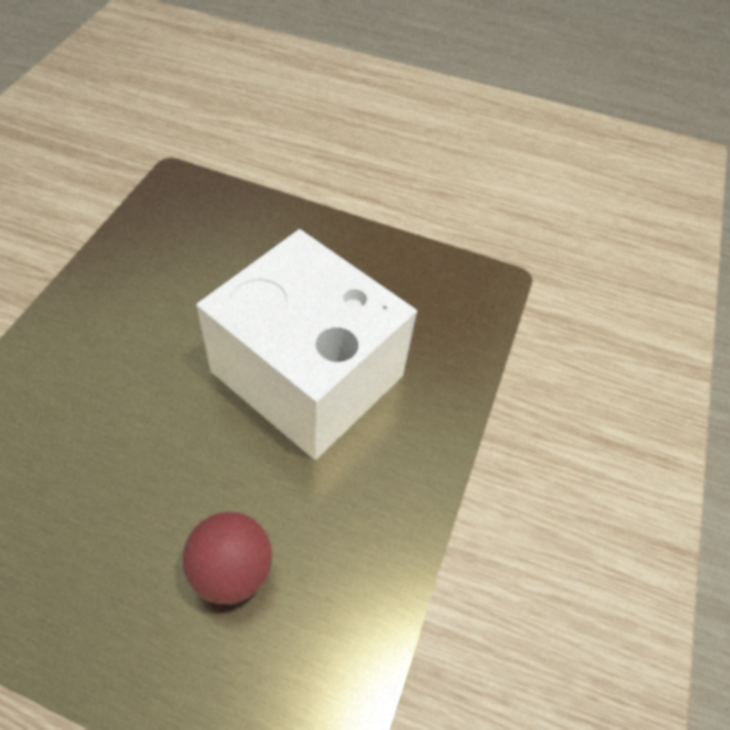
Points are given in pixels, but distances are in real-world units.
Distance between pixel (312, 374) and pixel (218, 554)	11.6cm
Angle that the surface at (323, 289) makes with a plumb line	90°
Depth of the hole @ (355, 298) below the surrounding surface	1.2cm
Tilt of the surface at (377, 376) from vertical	0°
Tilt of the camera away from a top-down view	35°
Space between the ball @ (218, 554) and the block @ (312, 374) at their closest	6.5cm
